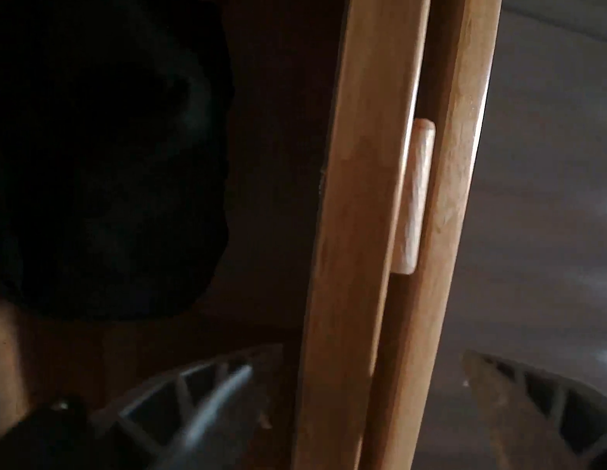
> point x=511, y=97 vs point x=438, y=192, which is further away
That's point x=511, y=97.
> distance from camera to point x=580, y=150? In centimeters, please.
The depth is 91.8 centimetres.
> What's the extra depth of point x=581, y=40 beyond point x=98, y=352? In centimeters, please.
Roughly 58.0 centimetres.
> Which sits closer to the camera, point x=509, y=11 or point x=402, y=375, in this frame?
The nearer one is point x=402, y=375.
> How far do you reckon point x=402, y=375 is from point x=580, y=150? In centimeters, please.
I'd say 110.4 centimetres.
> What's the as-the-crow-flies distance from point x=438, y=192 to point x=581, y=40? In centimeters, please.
Around 112.0 centimetres, point to point.
